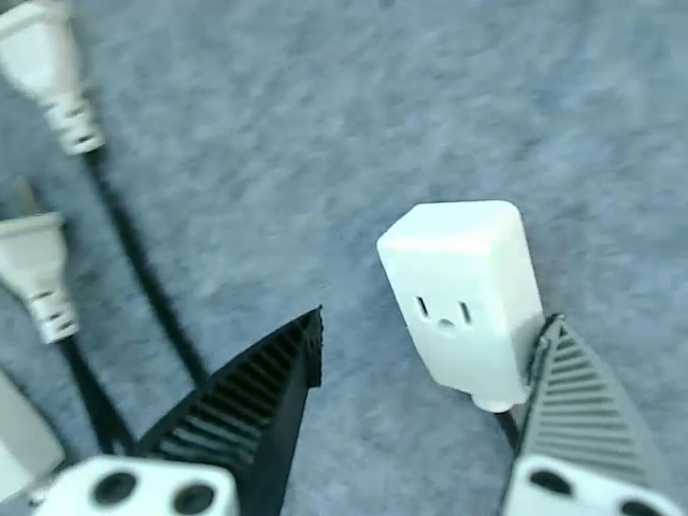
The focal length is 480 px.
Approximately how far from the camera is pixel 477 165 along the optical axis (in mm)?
123

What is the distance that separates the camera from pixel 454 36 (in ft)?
0.374

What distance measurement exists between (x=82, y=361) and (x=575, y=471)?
0.157m

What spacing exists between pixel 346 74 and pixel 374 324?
0.069 meters

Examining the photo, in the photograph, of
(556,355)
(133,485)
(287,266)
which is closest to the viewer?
(133,485)

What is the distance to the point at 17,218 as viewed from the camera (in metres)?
0.156

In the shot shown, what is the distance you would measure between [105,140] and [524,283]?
0.395 ft

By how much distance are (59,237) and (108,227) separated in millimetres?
19

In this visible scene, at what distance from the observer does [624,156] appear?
11.6 cm

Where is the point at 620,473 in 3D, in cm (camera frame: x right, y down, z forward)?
(4.3, 3.3, 7.6)

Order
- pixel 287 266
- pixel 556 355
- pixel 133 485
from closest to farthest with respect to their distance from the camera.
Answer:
pixel 133 485 → pixel 556 355 → pixel 287 266

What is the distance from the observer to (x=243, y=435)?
88mm

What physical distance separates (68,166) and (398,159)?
99 mm

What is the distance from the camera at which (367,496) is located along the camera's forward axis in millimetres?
164

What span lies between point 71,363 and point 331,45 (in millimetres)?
134

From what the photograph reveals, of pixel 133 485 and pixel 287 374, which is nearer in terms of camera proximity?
pixel 133 485

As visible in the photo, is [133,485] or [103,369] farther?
[103,369]

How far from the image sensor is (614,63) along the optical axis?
4.31 inches

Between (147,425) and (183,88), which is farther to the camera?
(147,425)

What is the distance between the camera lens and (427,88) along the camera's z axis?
0.119m

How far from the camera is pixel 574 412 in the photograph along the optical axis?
89 millimetres

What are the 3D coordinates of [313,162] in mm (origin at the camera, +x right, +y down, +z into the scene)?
(-8, -26, 131)

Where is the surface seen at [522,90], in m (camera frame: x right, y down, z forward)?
(0.042, -0.040, 0.115)
